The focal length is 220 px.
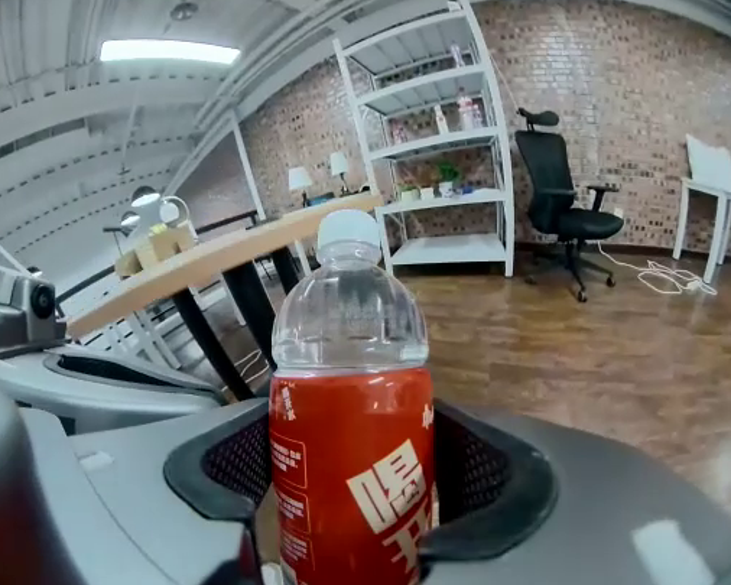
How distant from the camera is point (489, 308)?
47.35 inches

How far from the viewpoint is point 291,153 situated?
95.22 inches

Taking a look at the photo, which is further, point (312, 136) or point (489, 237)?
point (312, 136)

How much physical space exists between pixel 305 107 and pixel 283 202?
1302 mm

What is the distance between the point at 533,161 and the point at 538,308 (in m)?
0.944

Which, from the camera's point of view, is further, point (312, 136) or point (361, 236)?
point (312, 136)

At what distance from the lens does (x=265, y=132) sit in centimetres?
238.9

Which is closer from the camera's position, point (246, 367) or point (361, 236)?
point (361, 236)

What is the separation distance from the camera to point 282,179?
8.745 feet

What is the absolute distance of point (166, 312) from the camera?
2.114 m

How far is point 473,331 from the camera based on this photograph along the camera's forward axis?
105.9cm

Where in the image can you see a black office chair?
(568, 211)

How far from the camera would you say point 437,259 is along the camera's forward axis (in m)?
1.626

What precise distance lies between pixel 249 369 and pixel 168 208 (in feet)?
4.030

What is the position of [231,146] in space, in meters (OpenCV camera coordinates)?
(-2.154, -2.408, 2.771)

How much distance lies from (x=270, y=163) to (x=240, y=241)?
3.202 metres

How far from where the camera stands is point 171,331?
6.436 feet

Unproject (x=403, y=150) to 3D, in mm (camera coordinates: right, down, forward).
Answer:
(275, -982, 1343)
